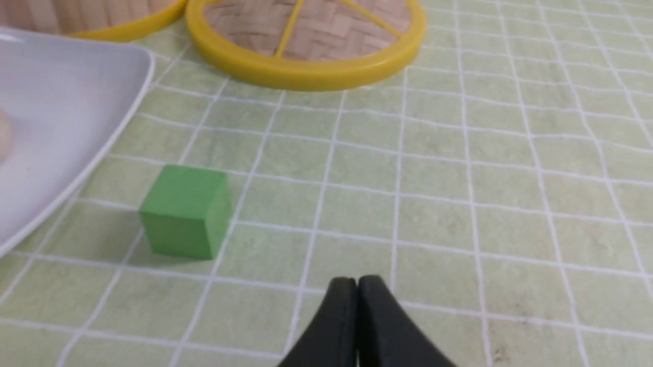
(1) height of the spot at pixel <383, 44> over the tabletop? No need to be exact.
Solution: 2 cm
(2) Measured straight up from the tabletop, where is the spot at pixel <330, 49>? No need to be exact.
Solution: 2 cm
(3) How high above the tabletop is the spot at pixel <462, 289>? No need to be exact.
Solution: 0 cm
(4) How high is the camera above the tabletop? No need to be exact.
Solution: 22 cm
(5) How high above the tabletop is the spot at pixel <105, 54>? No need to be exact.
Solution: 2 cm
